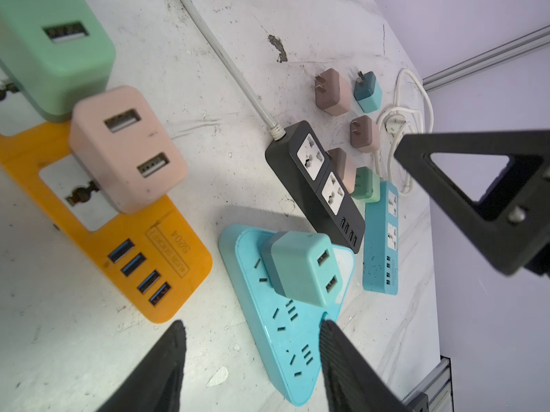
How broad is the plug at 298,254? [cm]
Roughly 5.0 cm.
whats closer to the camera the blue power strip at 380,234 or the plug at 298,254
The plug.
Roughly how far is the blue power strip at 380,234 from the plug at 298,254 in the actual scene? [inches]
Roughly 10.0 in.
